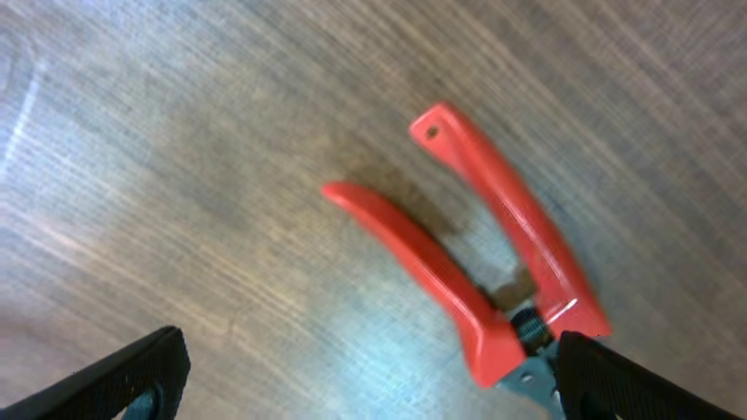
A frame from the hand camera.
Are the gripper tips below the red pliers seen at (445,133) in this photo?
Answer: Yes.
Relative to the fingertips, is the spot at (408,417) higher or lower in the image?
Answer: In the image, the spot at (408,417) appears lower than the fingertips.
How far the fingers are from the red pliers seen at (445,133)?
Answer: 6.7 centimetres from the fingertips.
